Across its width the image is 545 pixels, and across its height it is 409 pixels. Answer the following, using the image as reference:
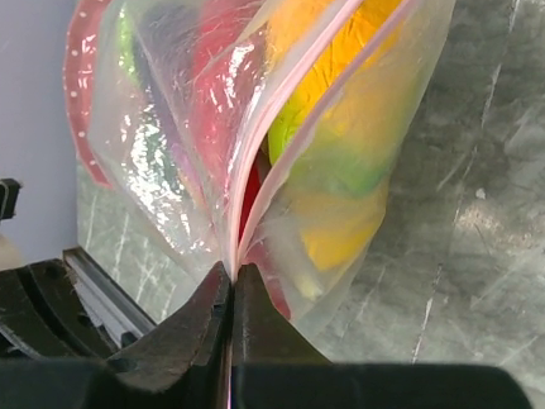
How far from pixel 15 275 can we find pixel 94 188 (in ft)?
1.254

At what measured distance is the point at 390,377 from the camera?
0.033 m

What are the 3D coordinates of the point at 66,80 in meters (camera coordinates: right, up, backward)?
(-0.238, 0.143, -0.563)

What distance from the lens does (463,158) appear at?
25.2 cm

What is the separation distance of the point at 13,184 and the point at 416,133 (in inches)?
8.60

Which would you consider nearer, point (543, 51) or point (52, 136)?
point (543, 51)

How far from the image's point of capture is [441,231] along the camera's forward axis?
26.6 cm

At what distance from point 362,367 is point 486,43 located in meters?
0.239

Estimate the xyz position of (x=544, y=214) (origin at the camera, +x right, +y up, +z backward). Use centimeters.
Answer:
(12.3, -0.5, -22.7)

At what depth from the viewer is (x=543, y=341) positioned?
0.236 meters

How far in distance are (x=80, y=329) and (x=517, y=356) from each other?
0.214 meters

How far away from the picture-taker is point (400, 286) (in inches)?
11.46

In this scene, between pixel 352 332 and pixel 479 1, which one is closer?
pixel 479 1

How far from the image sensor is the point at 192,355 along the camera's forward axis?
0.257 ft

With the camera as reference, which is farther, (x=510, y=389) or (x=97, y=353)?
(x=97, y=353)

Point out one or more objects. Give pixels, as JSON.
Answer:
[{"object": "zipper", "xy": [361, 58]}, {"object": "chili", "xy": [226, 75]}]

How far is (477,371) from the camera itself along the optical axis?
3.4cm

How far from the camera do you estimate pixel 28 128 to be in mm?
611
